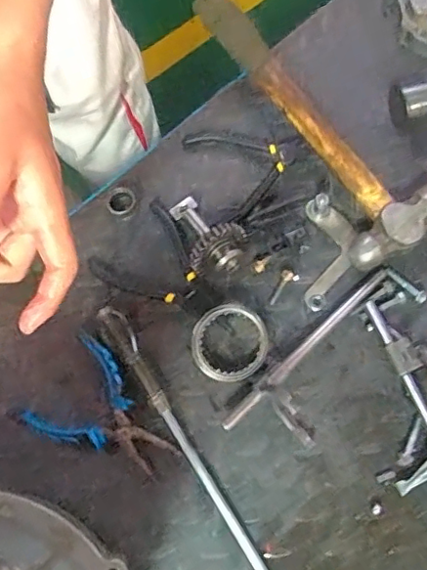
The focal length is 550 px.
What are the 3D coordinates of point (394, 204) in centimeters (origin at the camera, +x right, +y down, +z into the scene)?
(18.3, -8.1, 54.0)

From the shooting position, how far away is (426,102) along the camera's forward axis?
0.558 meters

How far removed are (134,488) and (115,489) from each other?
1.7 centimetres

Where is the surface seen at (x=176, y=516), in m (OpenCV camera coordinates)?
(-0.032, 0.207, 0.512)

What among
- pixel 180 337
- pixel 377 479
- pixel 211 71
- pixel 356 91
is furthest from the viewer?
pixel 211 71

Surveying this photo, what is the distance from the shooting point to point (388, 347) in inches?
20.78

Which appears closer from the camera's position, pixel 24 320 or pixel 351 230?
pixel 24 320

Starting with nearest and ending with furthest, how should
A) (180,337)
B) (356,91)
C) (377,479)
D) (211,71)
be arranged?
(377,479)
(180,337)
(356,91)
(211,71)

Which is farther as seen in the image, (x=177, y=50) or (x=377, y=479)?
(x=177, y=50)

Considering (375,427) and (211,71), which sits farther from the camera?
(211,71)

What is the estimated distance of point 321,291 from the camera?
1.843 feet

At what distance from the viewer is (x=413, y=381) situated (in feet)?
1.686

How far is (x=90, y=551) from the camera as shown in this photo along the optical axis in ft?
1.549

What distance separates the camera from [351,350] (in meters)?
0.546

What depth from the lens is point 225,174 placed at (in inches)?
23.97

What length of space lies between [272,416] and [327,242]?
7.38 inches

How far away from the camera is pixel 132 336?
0.548 metres

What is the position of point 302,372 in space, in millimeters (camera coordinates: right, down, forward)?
(89, 86, 549)

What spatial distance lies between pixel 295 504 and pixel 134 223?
32.5 cm

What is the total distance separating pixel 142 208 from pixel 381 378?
309 millimetres

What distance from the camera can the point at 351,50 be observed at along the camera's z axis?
2.176 feet

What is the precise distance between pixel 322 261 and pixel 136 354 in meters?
0.212

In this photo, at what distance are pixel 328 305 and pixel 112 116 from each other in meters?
0.393
